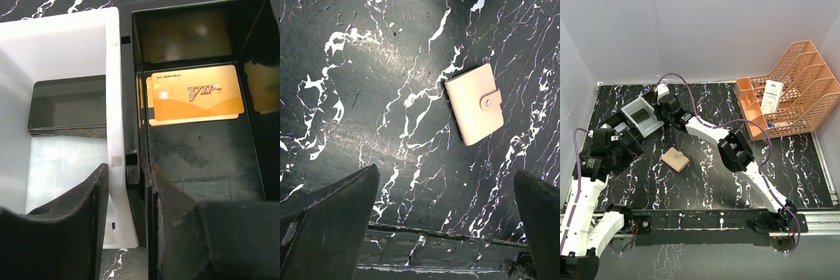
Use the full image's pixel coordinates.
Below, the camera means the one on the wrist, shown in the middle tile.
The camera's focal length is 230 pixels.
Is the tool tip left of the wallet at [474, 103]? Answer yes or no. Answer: yes
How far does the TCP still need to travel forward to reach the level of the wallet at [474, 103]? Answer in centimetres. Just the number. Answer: 17.6
